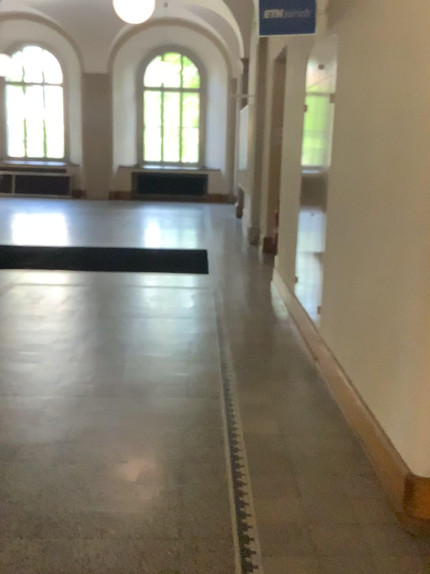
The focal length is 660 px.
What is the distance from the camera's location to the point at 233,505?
2741mm

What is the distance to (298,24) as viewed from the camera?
462 centimetres

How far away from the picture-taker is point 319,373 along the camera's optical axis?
14.0ft

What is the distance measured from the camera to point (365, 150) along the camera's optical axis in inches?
134

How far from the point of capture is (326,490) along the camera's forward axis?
2.88m

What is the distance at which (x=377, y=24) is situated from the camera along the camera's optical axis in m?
3.15

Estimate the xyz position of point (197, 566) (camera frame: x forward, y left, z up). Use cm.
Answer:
(234, 6, -98)

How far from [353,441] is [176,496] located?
103cm

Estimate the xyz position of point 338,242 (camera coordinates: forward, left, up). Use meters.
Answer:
(4.11, -0.77, 0.28)

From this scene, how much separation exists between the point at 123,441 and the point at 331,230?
6.35 feet

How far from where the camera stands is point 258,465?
3086 mm

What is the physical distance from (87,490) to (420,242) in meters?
1.71

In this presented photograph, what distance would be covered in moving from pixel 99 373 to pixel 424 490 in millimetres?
2262

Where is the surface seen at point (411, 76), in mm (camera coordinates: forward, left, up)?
(2610, -789, 843)

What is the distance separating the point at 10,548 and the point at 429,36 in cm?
242

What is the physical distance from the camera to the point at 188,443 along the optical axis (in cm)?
328

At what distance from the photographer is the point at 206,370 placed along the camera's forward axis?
14.2 ft
